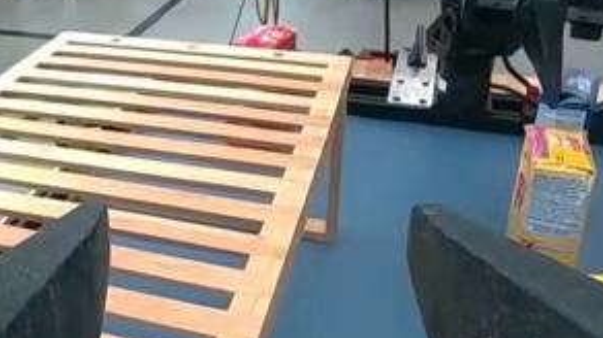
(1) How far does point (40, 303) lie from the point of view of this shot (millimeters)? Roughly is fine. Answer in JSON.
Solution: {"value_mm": 71}
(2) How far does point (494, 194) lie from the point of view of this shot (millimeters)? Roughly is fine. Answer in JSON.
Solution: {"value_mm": 682}
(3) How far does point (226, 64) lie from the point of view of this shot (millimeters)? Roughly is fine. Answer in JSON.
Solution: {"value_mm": 511}
